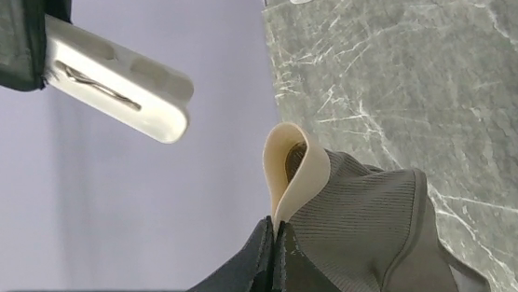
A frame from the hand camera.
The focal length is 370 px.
Q1. For a two-finger grasp, how wide is the white clip at (146, 94)?
A: 0.080 metres
B: 0.021 metres
C: 0.011 metres
D: 0.041 metres
A1. B

Q2. Distance of the white clip at (146, 94) from the lens?
A: 0.022 metres
B: 0.037 metres
C: 0.108 metres
D: 0.064 metres
A2. C

